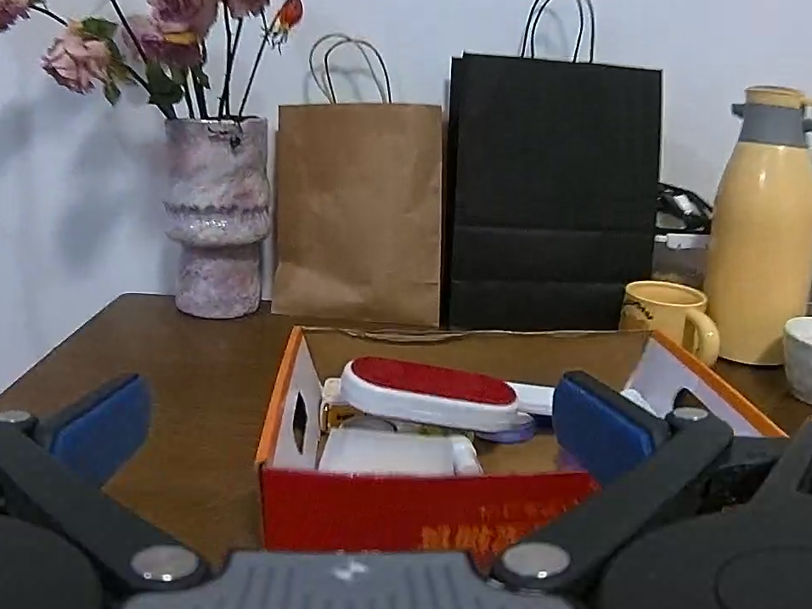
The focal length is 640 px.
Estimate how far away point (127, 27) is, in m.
0.694
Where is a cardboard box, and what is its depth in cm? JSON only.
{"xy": [312, 511], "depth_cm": 31.3}
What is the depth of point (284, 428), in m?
0.381
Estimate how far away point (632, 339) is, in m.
0.533
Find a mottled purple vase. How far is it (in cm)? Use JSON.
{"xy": [217, 201], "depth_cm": 71.7}
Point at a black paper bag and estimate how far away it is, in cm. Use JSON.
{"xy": [552, 148], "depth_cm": 70.8}
